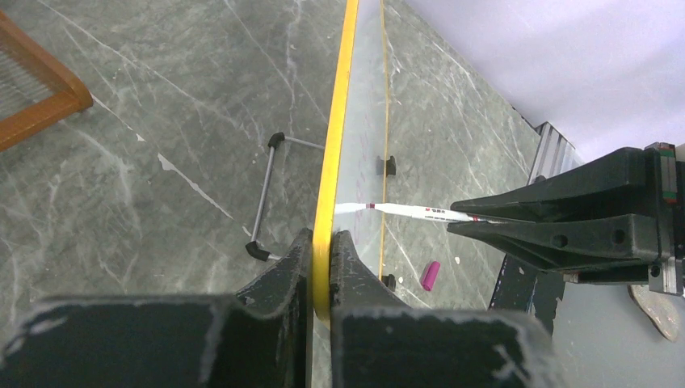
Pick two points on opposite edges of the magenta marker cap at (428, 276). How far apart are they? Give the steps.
Real size ≈ 4.0 cm
Edges: (424, 289), (434, 261)
Size in pixels = sqrt((434 - 424)^2 + (289 - 261)^2) = 30 px
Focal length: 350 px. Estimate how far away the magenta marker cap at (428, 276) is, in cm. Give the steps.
Depth = focal length * real size / size in pixels = 350 * 4.0 / 30 = 46.7 cm
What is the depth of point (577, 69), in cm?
69.1
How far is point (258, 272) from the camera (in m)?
0.351
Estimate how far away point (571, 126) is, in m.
0.767
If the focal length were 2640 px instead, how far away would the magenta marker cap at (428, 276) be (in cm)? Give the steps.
Depth = focal length * real size / size in pixels = 2640 * 4.0 / 30 = 352.0 cm
